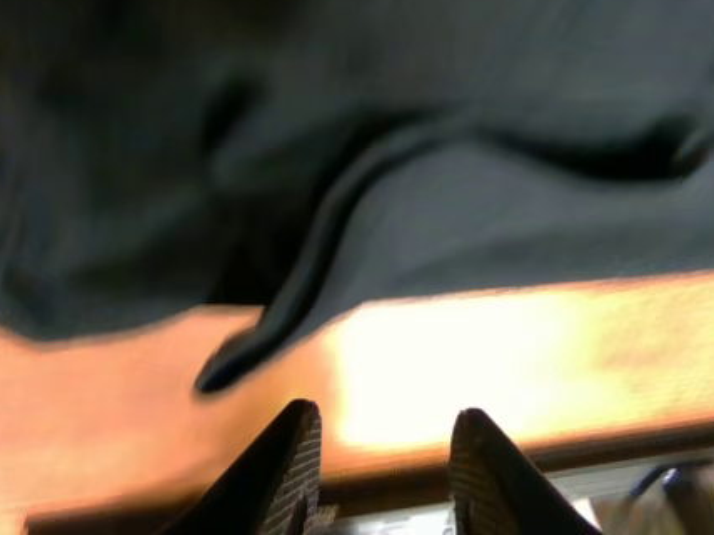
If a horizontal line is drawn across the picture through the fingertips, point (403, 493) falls below it.
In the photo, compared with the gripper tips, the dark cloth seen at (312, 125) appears higher.
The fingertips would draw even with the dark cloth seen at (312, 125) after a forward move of 3.0 inches.
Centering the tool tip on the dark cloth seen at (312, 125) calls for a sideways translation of 0.8 inches left.
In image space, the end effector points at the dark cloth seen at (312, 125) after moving up.
